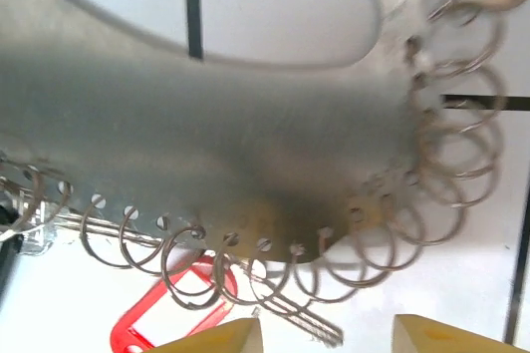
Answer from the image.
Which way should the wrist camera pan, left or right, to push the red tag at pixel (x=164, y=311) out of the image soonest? right
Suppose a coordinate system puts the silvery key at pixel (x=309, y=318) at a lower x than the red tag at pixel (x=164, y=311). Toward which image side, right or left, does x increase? left
